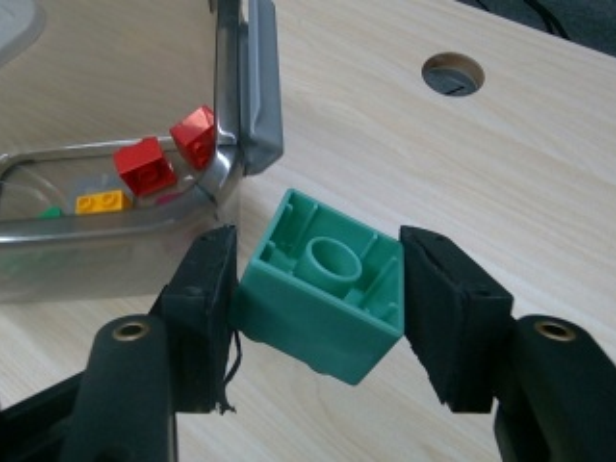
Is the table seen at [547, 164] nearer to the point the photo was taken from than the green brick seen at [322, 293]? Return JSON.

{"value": false}

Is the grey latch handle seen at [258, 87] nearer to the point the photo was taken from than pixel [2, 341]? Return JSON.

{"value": true}

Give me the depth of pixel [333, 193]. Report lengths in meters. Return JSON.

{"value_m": 0.303}

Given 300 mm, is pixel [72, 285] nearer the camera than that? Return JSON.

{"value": true}

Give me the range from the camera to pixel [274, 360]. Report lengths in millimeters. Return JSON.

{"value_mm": 252}

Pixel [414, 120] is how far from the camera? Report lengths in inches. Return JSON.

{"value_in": 13.1}

